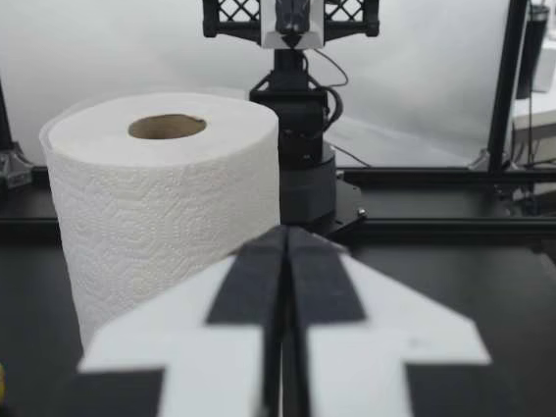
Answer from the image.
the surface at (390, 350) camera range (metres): 0.07
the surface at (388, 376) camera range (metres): 0.06
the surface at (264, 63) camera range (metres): 0.79
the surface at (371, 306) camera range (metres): 0.07
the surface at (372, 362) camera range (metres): 0.06
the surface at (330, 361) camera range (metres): 0.06
